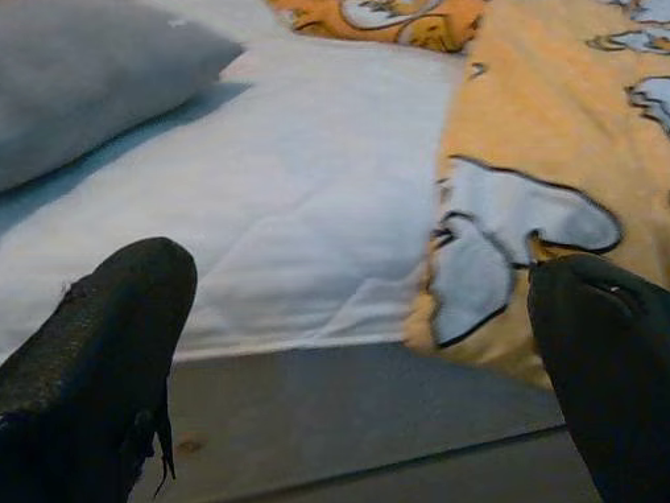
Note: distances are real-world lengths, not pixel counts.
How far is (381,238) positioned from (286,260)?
8.1cm

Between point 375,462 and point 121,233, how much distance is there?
0.328 metres

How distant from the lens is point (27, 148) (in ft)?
1.407

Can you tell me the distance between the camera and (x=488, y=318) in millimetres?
444

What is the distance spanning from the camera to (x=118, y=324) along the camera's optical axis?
0.071 metres

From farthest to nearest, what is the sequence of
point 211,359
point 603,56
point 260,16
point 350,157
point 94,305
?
1. point 260,16
2. point 603,56
3. point 350,157
4. point 211,359
5. point 94,305

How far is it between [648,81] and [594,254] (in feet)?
0.767

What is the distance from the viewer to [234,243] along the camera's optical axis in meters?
0.431

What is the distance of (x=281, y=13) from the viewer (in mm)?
944

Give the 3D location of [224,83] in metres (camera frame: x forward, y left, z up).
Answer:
(0.670, 0.140, 0.212)

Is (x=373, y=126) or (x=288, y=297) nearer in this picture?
(x=288, y=297)

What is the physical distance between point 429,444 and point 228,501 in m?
0.203

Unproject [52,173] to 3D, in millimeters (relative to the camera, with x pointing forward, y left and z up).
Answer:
(492, 265, 73)

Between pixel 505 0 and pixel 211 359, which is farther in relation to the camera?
pixel 505 0

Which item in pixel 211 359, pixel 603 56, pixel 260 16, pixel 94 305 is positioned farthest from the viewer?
pixel 260 16

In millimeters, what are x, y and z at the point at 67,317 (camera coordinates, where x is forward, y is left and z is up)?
(67, 34, -8)

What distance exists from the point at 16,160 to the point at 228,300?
209 mm

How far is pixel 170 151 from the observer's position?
1.720ft

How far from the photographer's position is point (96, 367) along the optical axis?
0.066m

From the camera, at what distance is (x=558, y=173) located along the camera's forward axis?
46.5cm

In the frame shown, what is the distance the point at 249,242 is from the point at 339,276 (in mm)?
78

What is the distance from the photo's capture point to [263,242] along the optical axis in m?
0.436

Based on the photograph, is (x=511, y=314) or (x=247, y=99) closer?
(x=511, y=314)
